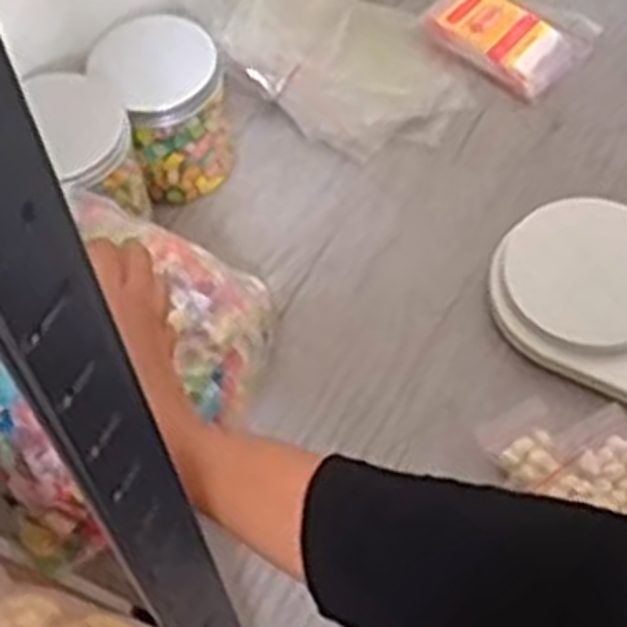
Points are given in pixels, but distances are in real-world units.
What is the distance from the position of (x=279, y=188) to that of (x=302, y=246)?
57mm

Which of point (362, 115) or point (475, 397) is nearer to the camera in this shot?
point (475, 397)

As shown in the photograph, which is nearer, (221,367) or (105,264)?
(105,264)

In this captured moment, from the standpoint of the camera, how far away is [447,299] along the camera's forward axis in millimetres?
812

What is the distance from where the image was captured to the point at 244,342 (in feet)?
2.36

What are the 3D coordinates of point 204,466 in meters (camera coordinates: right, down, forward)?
(-0.048, 0.068, 0.532)

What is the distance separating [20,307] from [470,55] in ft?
2.30

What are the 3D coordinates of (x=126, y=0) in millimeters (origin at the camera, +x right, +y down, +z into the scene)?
(-135, -226, 862)

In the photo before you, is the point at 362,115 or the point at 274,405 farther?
the point at 362,115

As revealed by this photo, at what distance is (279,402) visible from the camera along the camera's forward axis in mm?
779

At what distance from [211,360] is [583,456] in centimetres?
23.5

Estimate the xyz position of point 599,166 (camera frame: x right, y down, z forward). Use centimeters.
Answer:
(20.9, -10.7, 86.9)

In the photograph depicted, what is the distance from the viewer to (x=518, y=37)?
91.1cm

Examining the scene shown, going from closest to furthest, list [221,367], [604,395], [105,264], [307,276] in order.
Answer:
[105,264] → [221,367] → [604,395] → [307,276]

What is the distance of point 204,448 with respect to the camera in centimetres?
53.4

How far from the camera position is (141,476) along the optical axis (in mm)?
358

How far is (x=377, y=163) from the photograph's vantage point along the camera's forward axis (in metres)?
0.88

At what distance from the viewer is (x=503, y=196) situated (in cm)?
85.2

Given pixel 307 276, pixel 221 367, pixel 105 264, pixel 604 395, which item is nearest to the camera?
pixel 105 264

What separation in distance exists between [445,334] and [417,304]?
0.03 meters

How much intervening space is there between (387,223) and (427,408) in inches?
5.83

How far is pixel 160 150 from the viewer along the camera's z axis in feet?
2.71
